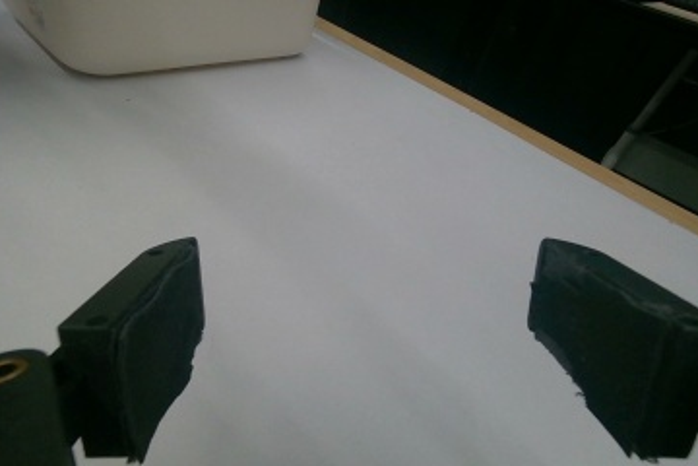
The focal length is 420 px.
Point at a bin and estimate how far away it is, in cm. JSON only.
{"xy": [161, 30], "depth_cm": 32.0}
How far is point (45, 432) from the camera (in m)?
0.046
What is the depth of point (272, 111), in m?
0.339
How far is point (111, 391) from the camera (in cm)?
6.0
